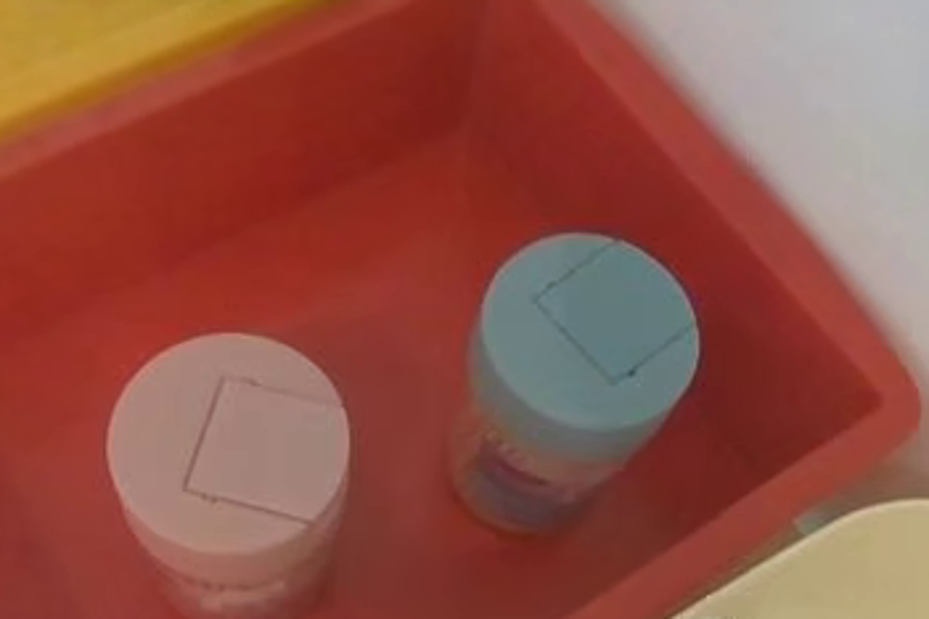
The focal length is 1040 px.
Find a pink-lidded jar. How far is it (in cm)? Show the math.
Pixel: (231, 429)
Edges: (115, 485), (345, 485)
Size in pixels = 345 − 115 = 230 px
True size ≈ 4.5 cm
Depth = focal length × true size ÷ size in pixels = 1040 × 4.5 ÷ 230 = 20.3 cm
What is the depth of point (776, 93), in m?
0.26
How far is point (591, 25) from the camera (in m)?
0.28
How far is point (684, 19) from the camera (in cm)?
27.4
